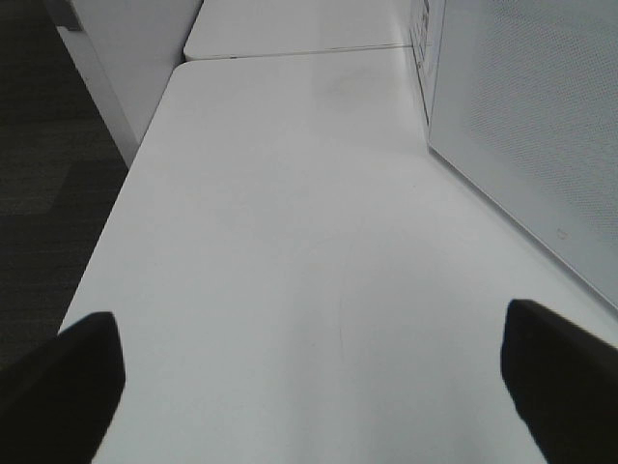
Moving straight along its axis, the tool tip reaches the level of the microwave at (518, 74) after 11.1 inches.
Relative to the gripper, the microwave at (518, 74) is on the right.
